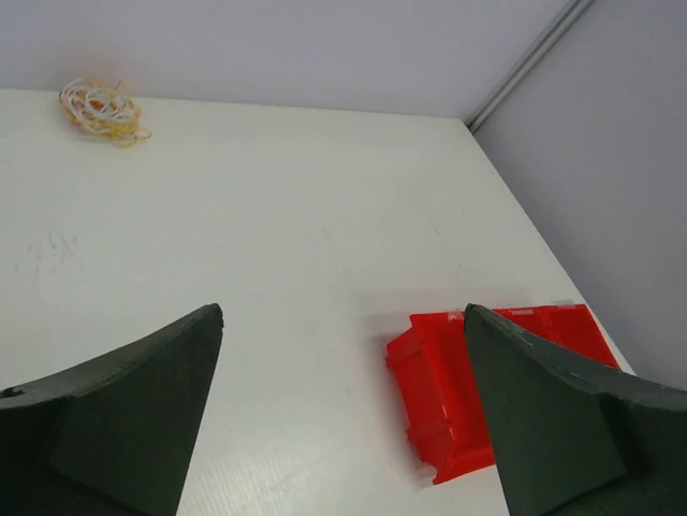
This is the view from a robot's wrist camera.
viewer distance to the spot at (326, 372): 49.3 centimetres
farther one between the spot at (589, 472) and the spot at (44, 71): the spot at (44, 71)
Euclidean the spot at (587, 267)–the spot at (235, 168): 72.4 centimetres
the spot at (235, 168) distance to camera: 59.6 centimetres
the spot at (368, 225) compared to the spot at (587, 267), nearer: the spot at (368, 225)
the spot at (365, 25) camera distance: 64.2 centimetres
